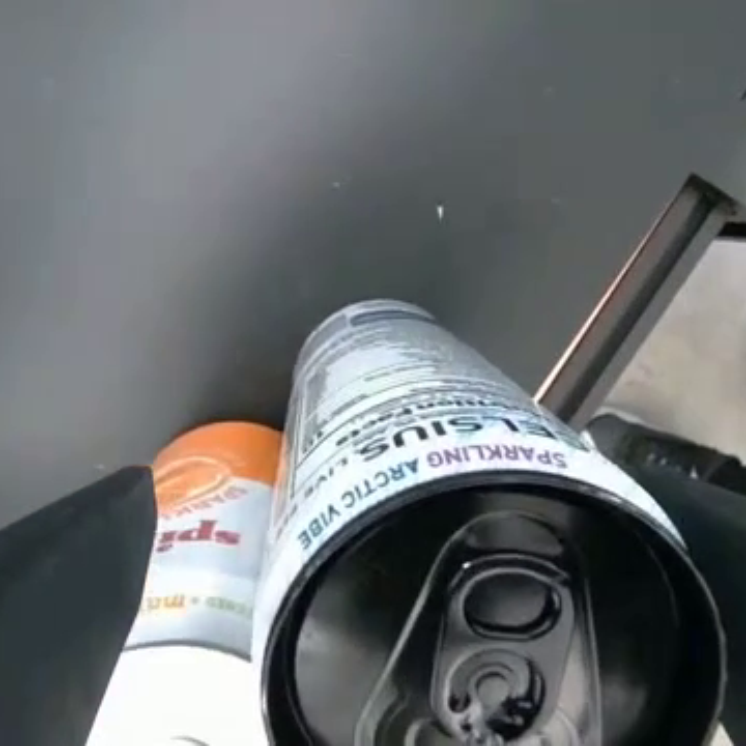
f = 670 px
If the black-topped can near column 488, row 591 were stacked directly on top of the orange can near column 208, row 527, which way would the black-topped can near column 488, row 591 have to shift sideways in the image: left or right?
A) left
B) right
A) left
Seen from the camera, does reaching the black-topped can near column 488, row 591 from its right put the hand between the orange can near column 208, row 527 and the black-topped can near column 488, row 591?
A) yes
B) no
B) no
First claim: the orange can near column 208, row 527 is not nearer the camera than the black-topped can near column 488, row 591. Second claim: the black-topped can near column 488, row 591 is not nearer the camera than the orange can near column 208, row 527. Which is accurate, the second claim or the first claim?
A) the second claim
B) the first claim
B) the first claim
